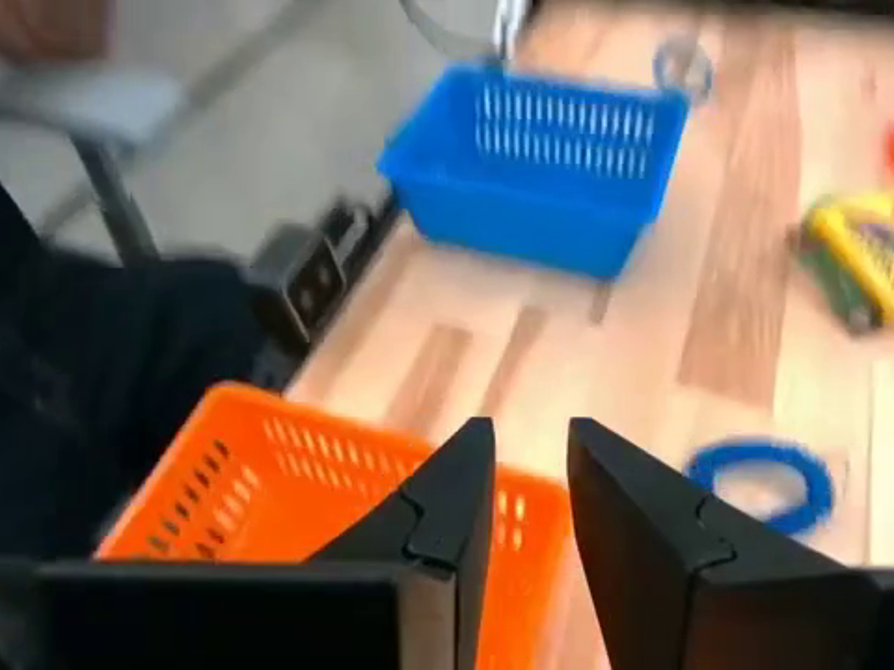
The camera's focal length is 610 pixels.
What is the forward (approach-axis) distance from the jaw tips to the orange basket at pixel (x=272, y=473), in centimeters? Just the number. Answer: 14.0
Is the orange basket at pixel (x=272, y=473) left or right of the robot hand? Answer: left
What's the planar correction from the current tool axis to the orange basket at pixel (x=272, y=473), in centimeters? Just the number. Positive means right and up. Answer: [-10.3, -9.9]
